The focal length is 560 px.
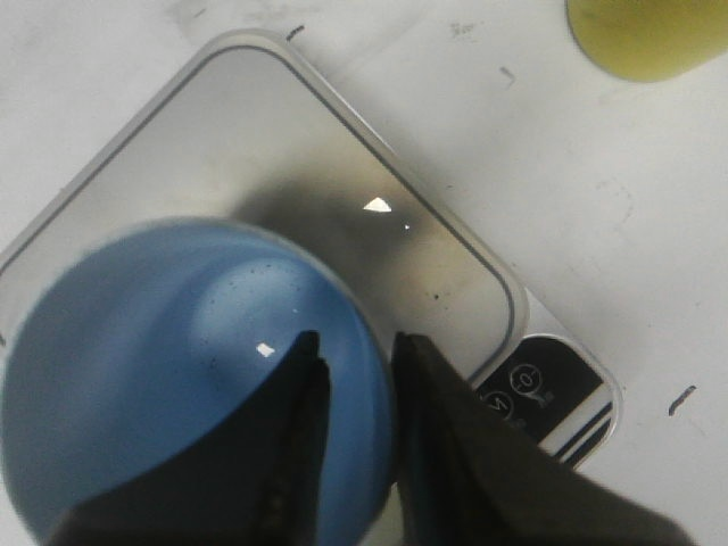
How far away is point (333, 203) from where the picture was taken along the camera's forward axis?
18.2 cm

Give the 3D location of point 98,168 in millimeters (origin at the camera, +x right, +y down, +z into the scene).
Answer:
(-86, -25, 181)

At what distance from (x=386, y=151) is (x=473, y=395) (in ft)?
0.355

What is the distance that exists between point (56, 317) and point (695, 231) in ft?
0.711

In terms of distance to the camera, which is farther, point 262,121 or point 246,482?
point 262,121

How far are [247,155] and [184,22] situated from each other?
0.073 m

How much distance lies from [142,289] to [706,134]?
0.208m

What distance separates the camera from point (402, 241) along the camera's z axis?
0.182 meters

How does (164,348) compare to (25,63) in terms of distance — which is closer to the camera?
(164,348)

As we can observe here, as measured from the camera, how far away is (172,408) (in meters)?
0.149

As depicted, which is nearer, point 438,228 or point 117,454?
point 117,454

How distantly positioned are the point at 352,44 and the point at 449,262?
96 millimetres

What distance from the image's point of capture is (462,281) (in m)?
0.183

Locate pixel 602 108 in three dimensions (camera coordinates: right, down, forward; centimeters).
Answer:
(9.1, -5.3, 21.6)

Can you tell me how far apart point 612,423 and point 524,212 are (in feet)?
0.272

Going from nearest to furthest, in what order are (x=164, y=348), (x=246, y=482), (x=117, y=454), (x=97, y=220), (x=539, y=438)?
(x=246, y=482) → (x=117, y=454) → (x=164, y=348) → (x=97, y=220) → (x=539, y=438)

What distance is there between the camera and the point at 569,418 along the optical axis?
0.201 metres

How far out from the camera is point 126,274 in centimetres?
12.8

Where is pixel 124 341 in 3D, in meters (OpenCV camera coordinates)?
(-0.058, 0.023, 0.135)

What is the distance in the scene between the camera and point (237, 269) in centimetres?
17.2

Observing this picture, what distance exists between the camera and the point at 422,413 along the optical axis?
0.093 metres

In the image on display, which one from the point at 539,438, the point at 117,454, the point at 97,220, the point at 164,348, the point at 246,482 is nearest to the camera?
the point at 246,482

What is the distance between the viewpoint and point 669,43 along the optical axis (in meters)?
0.178
